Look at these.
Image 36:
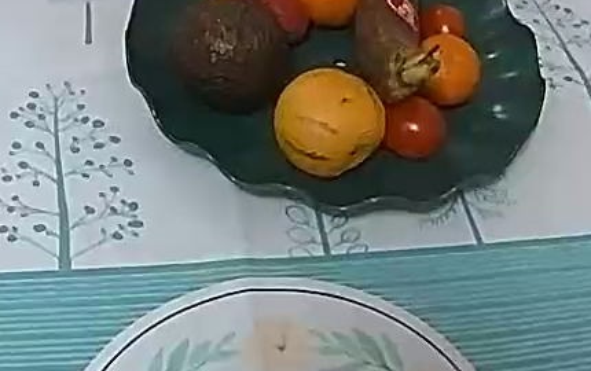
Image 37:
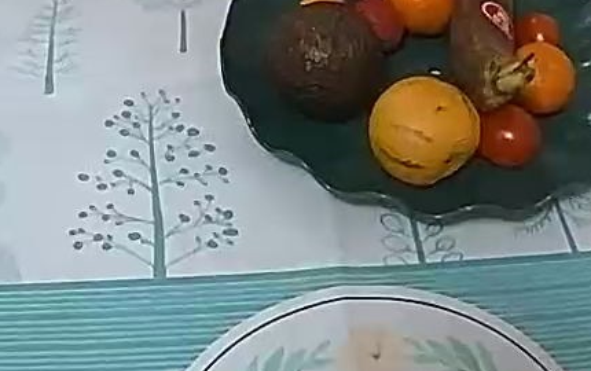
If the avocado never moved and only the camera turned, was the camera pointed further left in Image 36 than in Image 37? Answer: no
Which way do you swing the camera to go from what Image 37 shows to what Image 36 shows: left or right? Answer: right
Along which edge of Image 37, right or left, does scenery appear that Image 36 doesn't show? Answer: left
